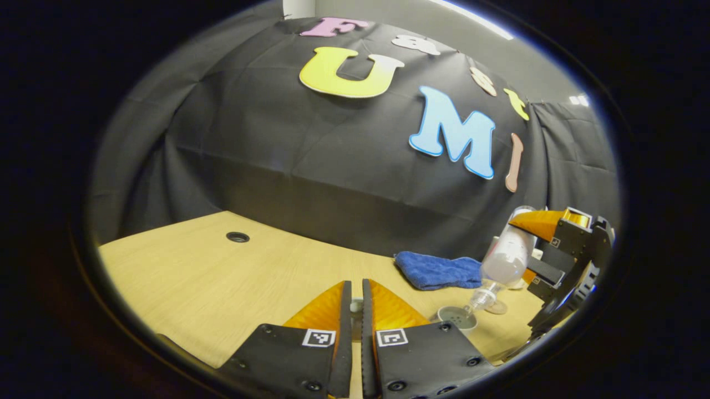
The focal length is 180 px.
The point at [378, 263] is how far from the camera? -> 18.4in
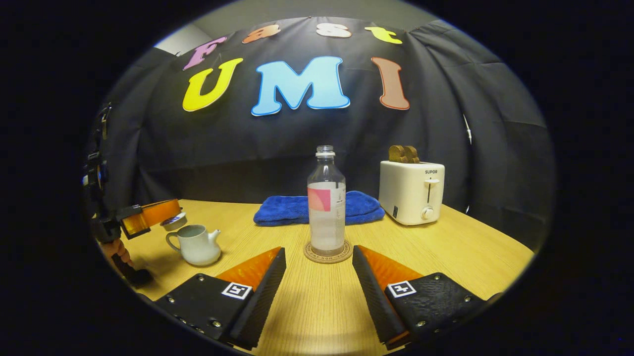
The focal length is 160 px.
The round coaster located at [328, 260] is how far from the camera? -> 9.1in
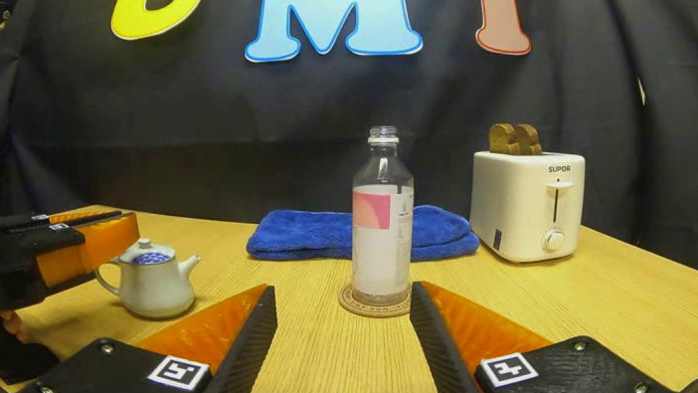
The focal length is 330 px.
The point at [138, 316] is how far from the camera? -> 9.9in
